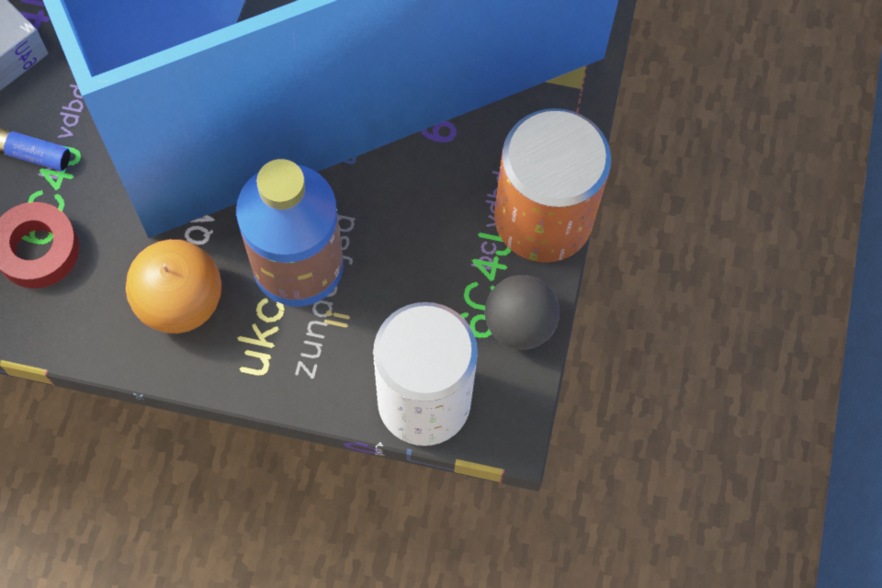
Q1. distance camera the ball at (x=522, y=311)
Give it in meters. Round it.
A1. Maybe 0.96 metres.

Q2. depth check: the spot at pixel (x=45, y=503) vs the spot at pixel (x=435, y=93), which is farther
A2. The spot at pixel (x=45, y=503) is further away.

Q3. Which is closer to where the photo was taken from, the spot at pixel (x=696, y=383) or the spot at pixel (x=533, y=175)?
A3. The spot at pixel (x=533, y=175) is closest.

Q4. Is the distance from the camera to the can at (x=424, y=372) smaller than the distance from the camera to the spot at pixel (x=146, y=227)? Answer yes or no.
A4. Yes.

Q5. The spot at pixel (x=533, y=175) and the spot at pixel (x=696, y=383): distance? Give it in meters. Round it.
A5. Looks like 0.80 metres.

